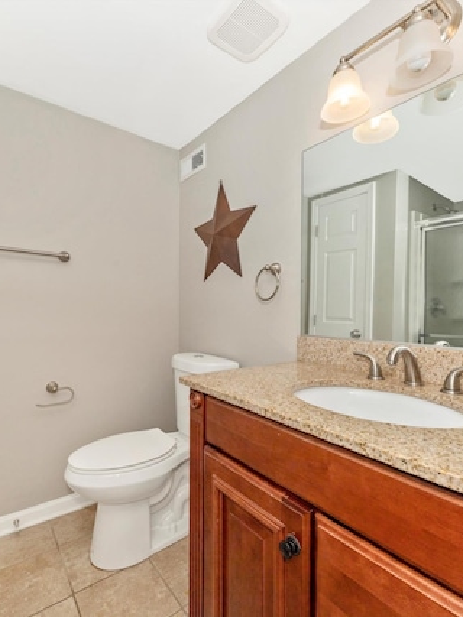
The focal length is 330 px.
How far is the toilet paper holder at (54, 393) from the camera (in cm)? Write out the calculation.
Endpoints: (35, 406), (75, 391)
Actual span ≈ 21.6 cm
Span in the image = √((75 - 35)² + (406 - 391)²) = 43 px
Depth = focal length · actual span / span in the image = 330 · 21.6 / 43 = 165.8 cm
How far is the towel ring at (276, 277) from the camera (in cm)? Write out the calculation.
Endpoints: (268, 263), (265, 302)
Actual span ≈ 17.3 cm
Span in the image = √((268 - 265)² + (302 - 263)²) = 39 px
Depth = focal length · actual span / span in the image = 330 · 17.3 / 39 = 146.4 cm
